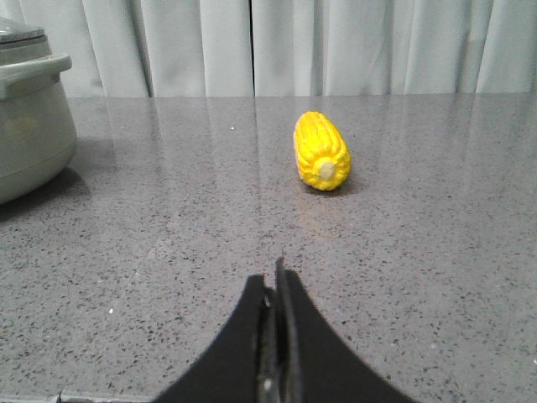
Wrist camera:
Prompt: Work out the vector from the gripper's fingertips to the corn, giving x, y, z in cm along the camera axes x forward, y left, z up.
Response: (24.1, -4.5, 6.5)

